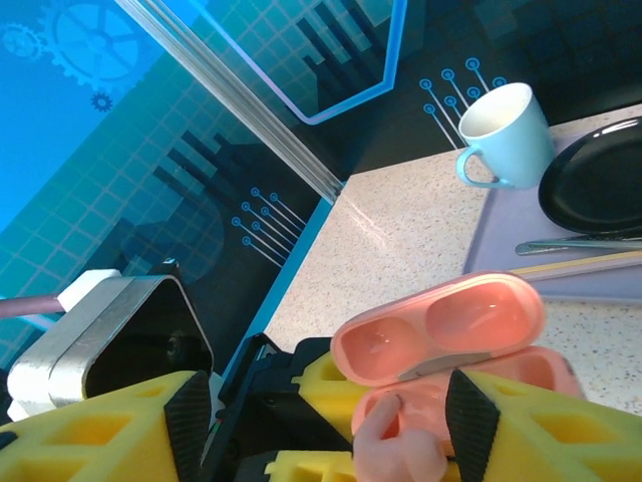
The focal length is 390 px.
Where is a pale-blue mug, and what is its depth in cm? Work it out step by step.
Pixel: (518, 158)
Edge pixels: (504, 186), (507, 84)
Apparent span = sqrt((507 - 504)^2 + (186 - 84)^2) = 102 px
Physical span ≈ 11.7 cm
Depth = focal length * physical span / apparent span = 390 * 11.7 / 102 = 44.7 cm
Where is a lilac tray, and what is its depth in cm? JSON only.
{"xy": [514, 220], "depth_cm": 46.0}
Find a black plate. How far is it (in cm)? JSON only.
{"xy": [592, 185], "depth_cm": 40.3}
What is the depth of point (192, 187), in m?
0.715
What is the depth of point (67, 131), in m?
0.602
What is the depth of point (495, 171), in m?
0.466
